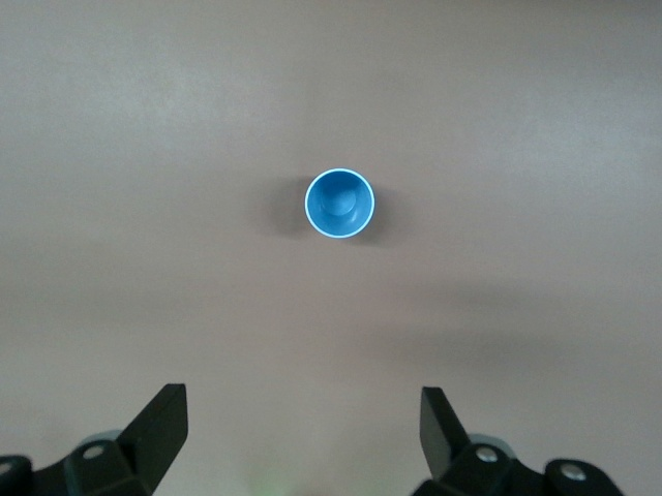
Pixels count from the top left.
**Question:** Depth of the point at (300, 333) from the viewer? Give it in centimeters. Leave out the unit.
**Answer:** 59.7

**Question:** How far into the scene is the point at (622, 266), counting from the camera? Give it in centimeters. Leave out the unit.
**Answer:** 57.7

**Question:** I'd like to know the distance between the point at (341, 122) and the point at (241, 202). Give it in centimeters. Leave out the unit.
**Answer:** 17.6

